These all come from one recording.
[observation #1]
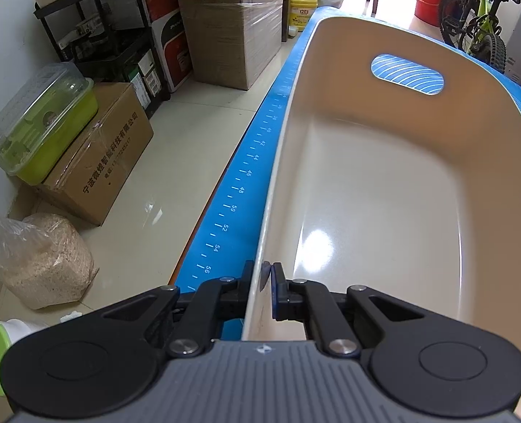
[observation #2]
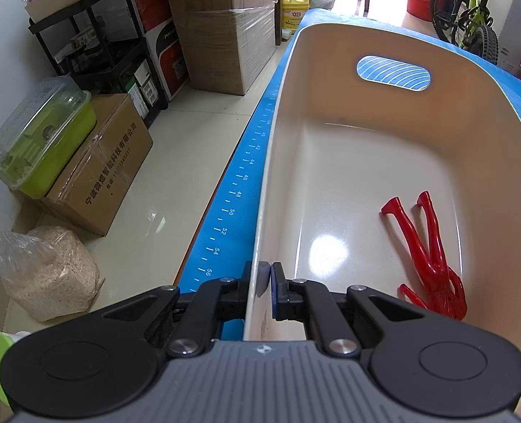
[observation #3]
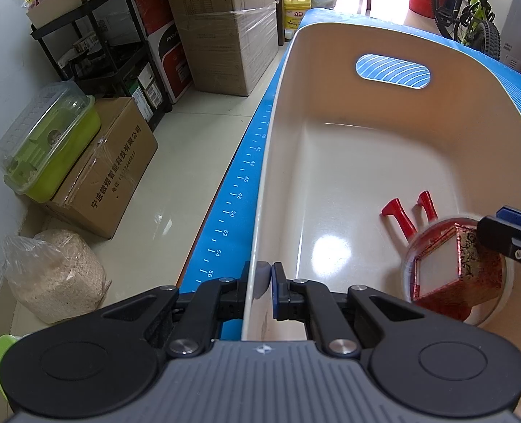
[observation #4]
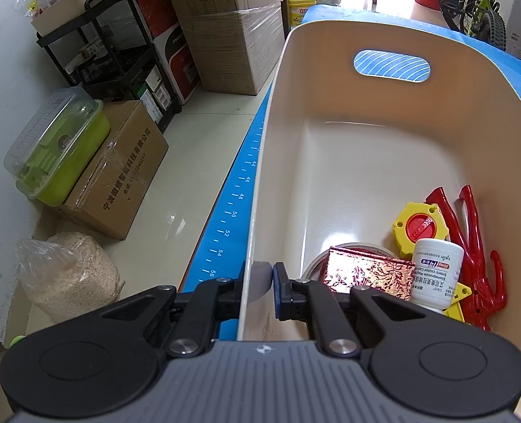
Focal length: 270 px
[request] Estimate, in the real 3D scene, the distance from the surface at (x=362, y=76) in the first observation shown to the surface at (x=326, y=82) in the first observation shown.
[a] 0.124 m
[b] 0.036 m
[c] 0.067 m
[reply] b
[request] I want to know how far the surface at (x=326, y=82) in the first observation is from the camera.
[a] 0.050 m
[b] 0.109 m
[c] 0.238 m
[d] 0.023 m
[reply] c
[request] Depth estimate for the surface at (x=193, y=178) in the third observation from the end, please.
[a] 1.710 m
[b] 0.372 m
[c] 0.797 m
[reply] c
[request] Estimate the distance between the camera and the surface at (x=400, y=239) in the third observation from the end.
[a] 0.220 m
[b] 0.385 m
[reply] a
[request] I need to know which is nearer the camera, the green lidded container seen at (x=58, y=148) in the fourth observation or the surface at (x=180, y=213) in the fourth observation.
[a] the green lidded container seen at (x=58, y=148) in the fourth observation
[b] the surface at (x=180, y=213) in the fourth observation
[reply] a
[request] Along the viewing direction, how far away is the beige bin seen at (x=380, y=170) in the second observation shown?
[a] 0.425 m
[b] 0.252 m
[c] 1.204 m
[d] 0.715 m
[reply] b
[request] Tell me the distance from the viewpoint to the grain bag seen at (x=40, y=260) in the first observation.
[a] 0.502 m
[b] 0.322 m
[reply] a
